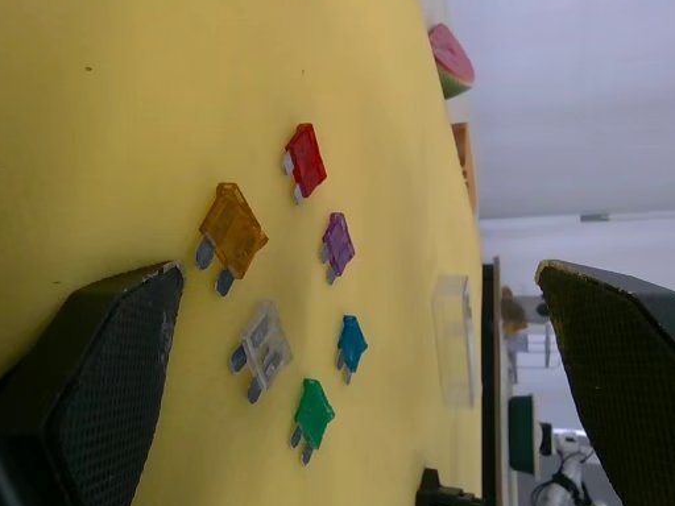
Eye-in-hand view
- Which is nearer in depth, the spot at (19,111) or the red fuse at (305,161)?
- The spot at (19,111) sits closer.
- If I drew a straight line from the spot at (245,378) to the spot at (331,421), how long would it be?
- approx 6.6 centimetres
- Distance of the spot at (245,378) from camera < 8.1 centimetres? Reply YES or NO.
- NO
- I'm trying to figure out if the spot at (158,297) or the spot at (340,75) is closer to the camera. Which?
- Looks like the spot at (158,297).
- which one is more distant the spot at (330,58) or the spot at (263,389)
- My answer is the spot at (330,58).
